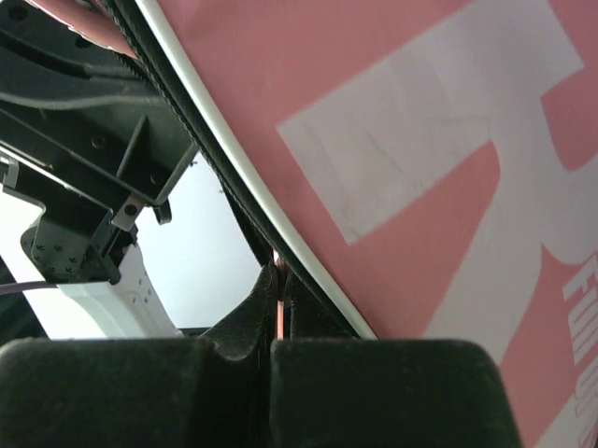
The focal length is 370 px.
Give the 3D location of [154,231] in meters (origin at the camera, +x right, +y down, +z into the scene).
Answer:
(-0.284, 0.010, 0.707)

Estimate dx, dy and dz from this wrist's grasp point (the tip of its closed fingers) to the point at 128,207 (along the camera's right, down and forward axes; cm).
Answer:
(-8.4, -2.9, 4.1)

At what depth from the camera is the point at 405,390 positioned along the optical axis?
3.1 cm

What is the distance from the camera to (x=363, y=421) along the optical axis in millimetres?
30

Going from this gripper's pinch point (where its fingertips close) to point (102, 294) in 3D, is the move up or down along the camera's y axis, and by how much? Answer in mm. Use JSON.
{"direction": "down", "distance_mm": 39}

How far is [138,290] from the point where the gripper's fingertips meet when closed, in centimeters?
25.1

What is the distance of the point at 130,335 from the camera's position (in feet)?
1.185

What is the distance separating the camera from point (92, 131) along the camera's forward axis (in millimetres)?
171

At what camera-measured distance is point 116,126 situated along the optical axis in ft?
0.536

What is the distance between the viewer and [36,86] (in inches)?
5.93

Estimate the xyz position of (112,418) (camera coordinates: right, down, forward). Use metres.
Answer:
(-0.016, 0.016, 0.030)

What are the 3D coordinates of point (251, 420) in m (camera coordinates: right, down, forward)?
(-0.008, 0.033, 0.061)

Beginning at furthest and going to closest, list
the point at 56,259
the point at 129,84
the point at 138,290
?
the point at 138,290
the point at 56,259
the point at 129,84

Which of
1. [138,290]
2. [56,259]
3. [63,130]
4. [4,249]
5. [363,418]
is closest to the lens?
[363,418]

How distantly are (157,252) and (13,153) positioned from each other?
589 mm

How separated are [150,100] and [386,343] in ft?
0.423

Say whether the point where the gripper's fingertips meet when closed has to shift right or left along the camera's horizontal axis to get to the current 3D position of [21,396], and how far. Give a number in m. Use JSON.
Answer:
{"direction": "left", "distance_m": 0.018}

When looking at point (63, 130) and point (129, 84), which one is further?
point (63, 130)

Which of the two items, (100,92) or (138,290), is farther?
(138,290)

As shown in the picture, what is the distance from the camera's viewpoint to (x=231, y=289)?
0.764 meters

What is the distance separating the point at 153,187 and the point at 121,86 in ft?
0.177

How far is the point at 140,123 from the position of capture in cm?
14.7

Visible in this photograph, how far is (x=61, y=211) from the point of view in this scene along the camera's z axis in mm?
266

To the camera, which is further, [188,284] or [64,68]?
[188,284]

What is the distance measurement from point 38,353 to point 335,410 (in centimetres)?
2.7

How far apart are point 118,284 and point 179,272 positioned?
449mm
